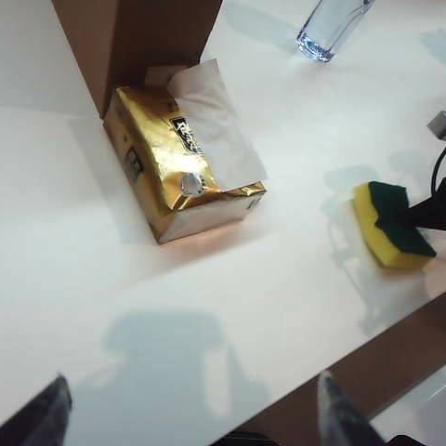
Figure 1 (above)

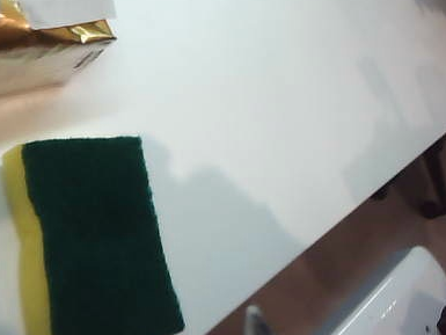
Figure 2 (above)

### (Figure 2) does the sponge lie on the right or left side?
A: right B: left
B

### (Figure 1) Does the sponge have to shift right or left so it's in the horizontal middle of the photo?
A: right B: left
B

